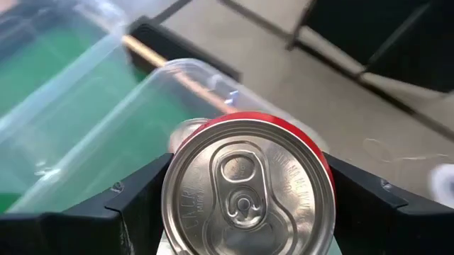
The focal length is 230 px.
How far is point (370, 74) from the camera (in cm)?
157.4
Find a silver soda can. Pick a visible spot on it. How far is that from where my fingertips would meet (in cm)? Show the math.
Where the fingertips would meet: at (248, 166), depth ≈ 10.9 cm
Silver soda can: at (248, 205), depth ≈ 7.8 cm
Ahead = object depth − fingertip depth = 7.8 − 10.9 = -3.1 cm
Right of the fingertips ≈ -0.3 cm
Down from the fingertips ≈ 0.8 cm
Distance = √(ahead² + right² + down²) = √((-3.1)² + (-0.3)² + 0.8²) = 3.2 cm
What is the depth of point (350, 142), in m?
1.348
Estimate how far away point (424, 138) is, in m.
1.388
